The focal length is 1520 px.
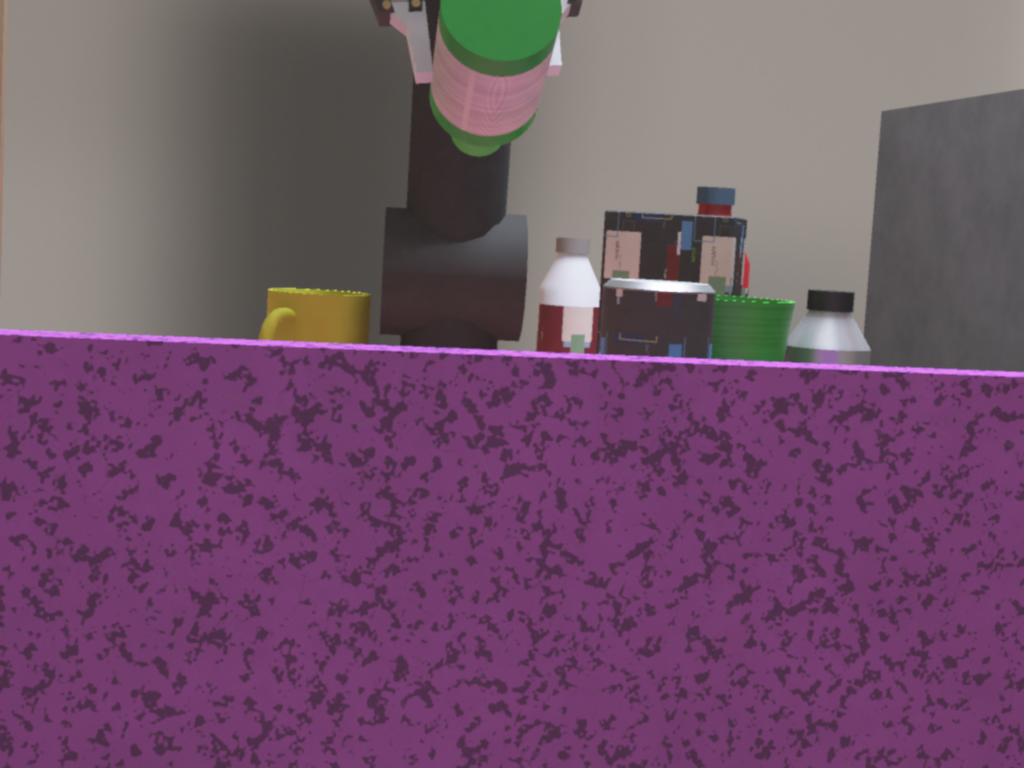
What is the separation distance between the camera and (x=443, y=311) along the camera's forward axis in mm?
1087

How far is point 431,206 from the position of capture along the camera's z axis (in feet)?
3.542

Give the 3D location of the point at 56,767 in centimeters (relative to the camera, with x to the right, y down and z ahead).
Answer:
(-14.2, 12.0, 47.5)

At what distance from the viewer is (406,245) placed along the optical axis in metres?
1.076

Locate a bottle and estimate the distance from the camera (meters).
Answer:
(491, 68), 0.717 meters

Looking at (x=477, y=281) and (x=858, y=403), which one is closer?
(x=858, y=403)

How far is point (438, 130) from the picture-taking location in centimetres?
106.5

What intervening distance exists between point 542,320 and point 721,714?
2.705ft

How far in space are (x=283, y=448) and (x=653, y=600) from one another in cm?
13.3

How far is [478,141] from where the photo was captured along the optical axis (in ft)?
2.588

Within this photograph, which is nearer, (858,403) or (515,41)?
(858,403)

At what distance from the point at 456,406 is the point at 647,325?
1.288 ft

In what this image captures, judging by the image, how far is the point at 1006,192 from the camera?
5.095 ft

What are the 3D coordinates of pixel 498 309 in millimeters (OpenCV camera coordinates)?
(-10, -53, 1087)

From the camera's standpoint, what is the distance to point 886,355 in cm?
181.2

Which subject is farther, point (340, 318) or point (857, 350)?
point (340, 318)

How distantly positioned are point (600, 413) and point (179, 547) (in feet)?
0.462

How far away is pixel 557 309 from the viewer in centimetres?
131.1
